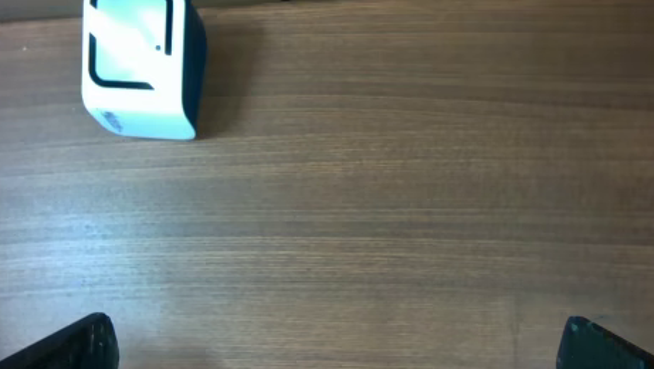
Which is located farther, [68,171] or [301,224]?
[68,171]

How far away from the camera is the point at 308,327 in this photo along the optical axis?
1.260 ft

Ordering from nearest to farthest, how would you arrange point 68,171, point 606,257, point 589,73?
point 606,257 < point 589,73 < point 68,171

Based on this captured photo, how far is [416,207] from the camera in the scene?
0.397 meters

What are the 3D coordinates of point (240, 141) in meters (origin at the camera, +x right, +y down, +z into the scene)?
(-0.080, -0.040, 0.429)

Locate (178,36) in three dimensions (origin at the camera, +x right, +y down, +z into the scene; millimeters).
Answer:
(-121, -121, 374)

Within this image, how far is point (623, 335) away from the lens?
357mm

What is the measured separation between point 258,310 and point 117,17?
26.9cm

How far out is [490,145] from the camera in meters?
0.404

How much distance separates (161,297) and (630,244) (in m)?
0.397

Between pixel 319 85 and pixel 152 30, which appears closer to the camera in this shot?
pixel 152 30

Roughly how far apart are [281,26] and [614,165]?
1.087 feet

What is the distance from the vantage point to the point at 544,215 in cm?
38.5

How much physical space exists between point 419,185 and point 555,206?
116 mm

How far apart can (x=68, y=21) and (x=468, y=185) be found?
43.7 centimetres

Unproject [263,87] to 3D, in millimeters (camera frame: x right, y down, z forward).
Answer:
(-61, -93, 439)

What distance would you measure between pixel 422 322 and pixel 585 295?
0.133 metres

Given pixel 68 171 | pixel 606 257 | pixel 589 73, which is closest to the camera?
pixel 606 257

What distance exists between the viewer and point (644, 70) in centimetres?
40.5

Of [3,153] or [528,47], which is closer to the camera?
[528,47]

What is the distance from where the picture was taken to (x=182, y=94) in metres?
0.380

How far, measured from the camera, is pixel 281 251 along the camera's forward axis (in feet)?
1.314

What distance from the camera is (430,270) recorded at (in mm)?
384
